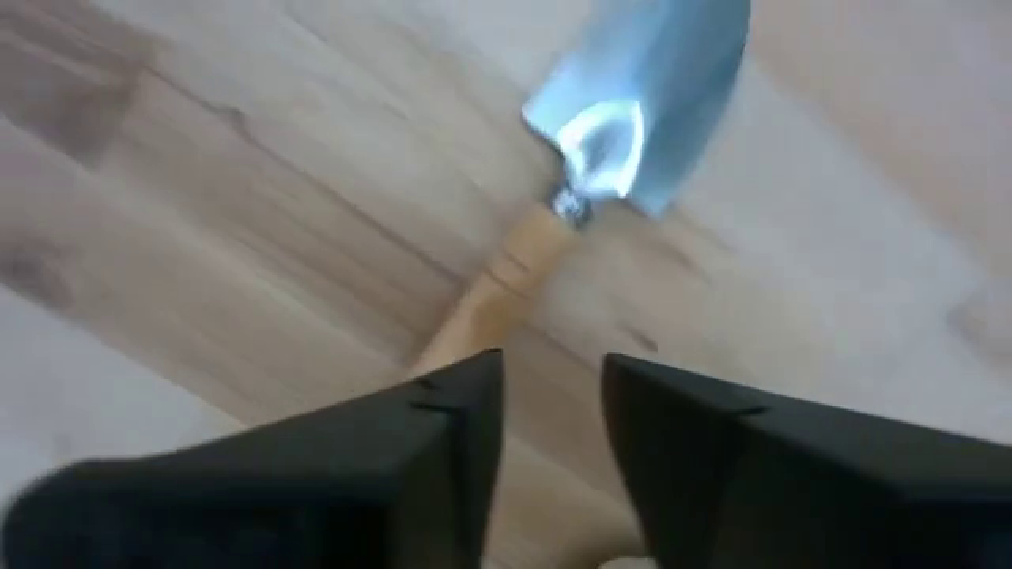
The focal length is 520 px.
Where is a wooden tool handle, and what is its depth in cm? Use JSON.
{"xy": [494, 305], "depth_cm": 14.8}
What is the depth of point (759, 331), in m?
0.163
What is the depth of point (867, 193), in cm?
15.4
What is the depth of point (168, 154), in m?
0.142
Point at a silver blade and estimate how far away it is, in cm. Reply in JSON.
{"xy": [626, 105], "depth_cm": 14.3}
